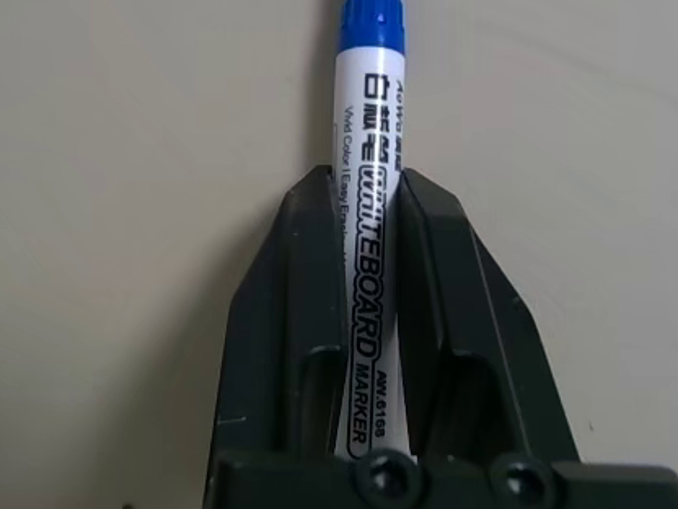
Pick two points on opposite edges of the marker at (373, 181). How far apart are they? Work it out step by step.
Physical size ≈ 1.1 cm
Edges: (336, 182), (398, 181)
Size in the image = √((398 - 336)² + (182 - 181)²) = 62 px
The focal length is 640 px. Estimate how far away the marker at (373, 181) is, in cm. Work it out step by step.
Distance from the camera = focal length · physical size / size in the image = 640 · 1.1 / 62 = 11.4 cm
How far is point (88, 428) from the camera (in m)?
0.12
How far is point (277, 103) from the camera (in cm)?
13.1
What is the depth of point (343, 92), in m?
0.11
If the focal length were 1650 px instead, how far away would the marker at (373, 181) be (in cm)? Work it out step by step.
Distance from the camera = focal length · physical size / size in the image = 1650 · 1.1 / 62 = 29.3 cm
